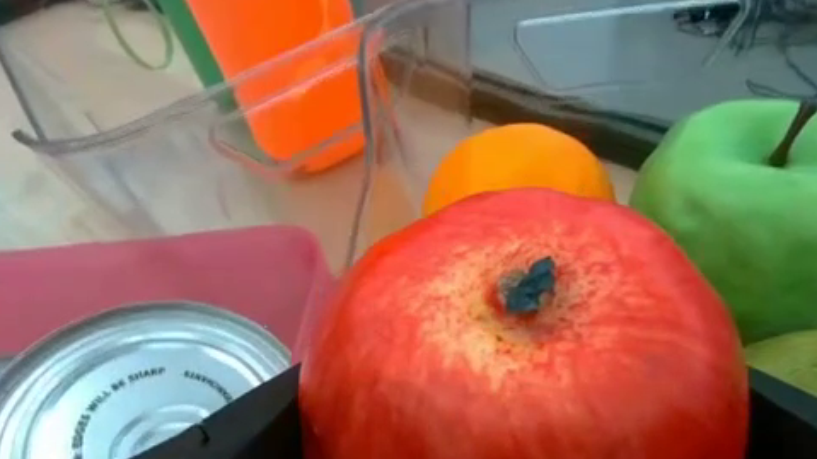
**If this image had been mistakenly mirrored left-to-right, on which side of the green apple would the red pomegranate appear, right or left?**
Right.

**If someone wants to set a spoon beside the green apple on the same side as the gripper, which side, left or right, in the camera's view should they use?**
Left.

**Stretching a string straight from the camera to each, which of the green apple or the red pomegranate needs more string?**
The green apple.

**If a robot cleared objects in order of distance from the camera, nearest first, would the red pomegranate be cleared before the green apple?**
Yes.

